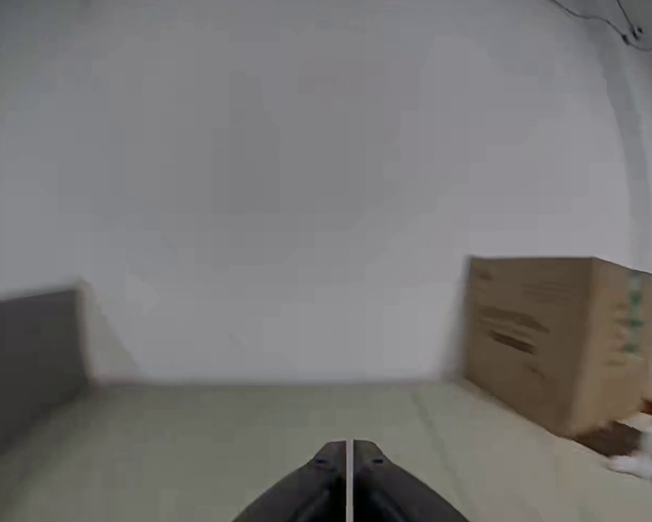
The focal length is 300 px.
Of point (277, 199) and point (346, 430), the one with the larger depth is point (277, 199).
Of point (359, 359) and point (593, 472), the one with the larger depth is point (359, 359).
The distance from the camera to point (274, 357) is 104.6 cm.
In camera coordinates, point (411, 255) has a depth of 114.1 cm.
The depth at point (443, 245) is 116.4 cm.
The vector from point (359, 359) to point (443, 245) has a length of 55.9 cm.
